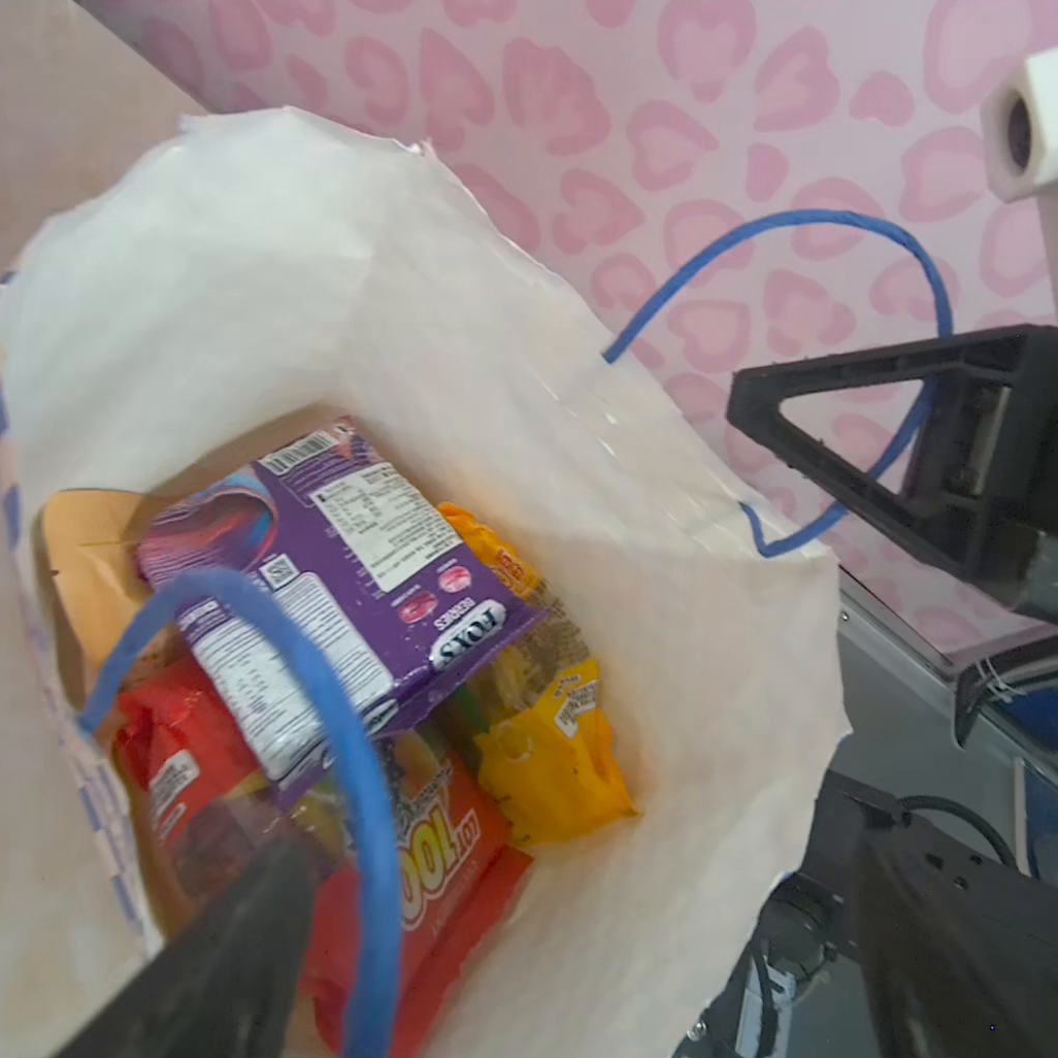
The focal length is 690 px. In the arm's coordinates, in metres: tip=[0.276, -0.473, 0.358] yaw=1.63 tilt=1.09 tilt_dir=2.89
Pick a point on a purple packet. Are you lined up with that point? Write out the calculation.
Purple packet: pixel (342, 558)
Where the gripper would land if it went straight down: (223, 917)
Offset right in the image ≈ 0.002 m
Offset up in the image ≈ 0.129 m
Image right, in the arm's axes = (cos(yaw), sin(yaw)) = (cos(1.63), sin(1.63)) = (-0.059, 0.998)
Image up, in the arm's axes = (-sin(yaw), cos(yaw)) = (-0.998, -0.059)
Move = offset right * image right + offset up * image up = 0.002 * (-0.059, 0.998) + 0.129 * (-0.998, -0.059) = (-0.129, -0.006) m
Target = tip + move = (0.276, -0.473) + (-0.129, -0.006) = (0.147, -0.479) m
Distance to move = sqrt((-0.129)^2 + (-0.006)^2) = 0.129 m
Lined up (within 0.02 m)? 0.129 >= 0.02, so no
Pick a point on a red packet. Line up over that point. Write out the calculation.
Red packet: pixel (461, 888)
Where the gripper would land if it went straight down: (223, 917)
Offset right in the image ≈ 0.089 m
Offset up in the image ≈ 0.010 m
Image right, in the arm's axes = (cos(yaw), sin(yaw)) = (cos(1.63), sin(1.63)) = (-0.059, 0.998)
Image up, in the arm's axes = (-sin(yaw), cos(yaw)) = (-0.998, -0.059)
Move = offset right * image right + offset up * image up = 0.089 * (-0.059, 0.998) + 0.010 * (-0.998, -0.059) = (-0.015, 0.088) m
Target = tip + move = (0.276, -0.473) + (-0.015, 0.088) = (0.261, -0.385) m
Distance to move = sqrt((-0.015)^2 + 0.088^2) = 0.089 m
Lined up before the move (within 0.02 m)? 0.089 >= 0.02, so no
